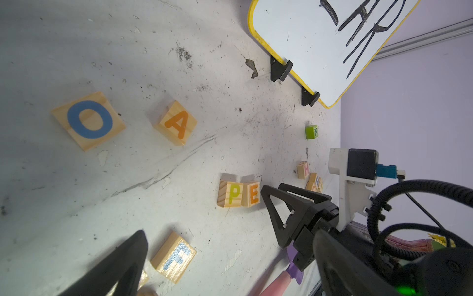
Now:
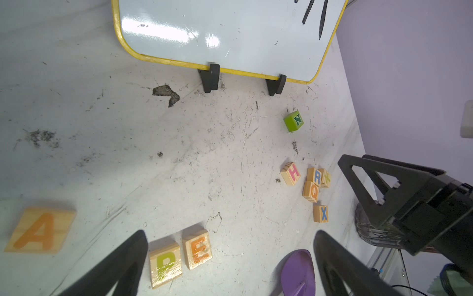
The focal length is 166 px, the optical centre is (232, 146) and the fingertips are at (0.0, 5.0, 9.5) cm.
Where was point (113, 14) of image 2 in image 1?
out of view
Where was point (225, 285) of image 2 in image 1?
[255, 234]
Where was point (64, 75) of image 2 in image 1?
[204, 18]
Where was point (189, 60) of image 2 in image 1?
[276, 50]
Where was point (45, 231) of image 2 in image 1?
[182, 124]
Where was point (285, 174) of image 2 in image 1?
[301, 168]
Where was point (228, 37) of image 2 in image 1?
[304, 48]
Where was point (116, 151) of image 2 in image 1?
[219, 91]
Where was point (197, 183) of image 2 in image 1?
[254, 145]
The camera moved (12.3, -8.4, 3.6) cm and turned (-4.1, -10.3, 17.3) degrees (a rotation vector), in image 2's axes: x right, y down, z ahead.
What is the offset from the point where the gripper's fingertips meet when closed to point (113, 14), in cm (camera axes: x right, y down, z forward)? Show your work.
Match in image 1: out of view, so can't triangulate
Depth ≈ 15.8 cm
Right of the camera ≈ -11.3 cm
Down from the camera ≈ -11.7 cm
From the fingertips = (right, down, depth) - fingertips = (-11.3, -11.7, 15.8) - (0.0, 5.0, 9.5) = (-11.3, -16.7, 6.3) cm
Between the fingers? no
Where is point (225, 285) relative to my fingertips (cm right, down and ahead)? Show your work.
Match in image 1: (255, 234)
Lens distortion: small
Without the rotation = (255, 234) rotated by (4.1, 10.3, -17.3) degrees = (309, 208)
Disparity in x = 309 - 225 = 84 px
Pixels from centre = 309 - 232 = 77 px
Depth = (focal length * move right - pixels from centre * move ahead) / disparity = (166 * 12.3 - 77 * 3.6) / 84 = (2041.8 - 277.2) / 84 = 1764.6 / 84 = 21.0 cm
Right of the camera ≈ -0.8 cm
Down from the camera ≈ 16.6 cm
From the fingertips = (right, down, depth) - fingertips = (-0.8, 16.6, 21.0) - (0.0, 5.0, 9.5) = (-0.8, 11.6, 11.5) cm
Between the fingers? no
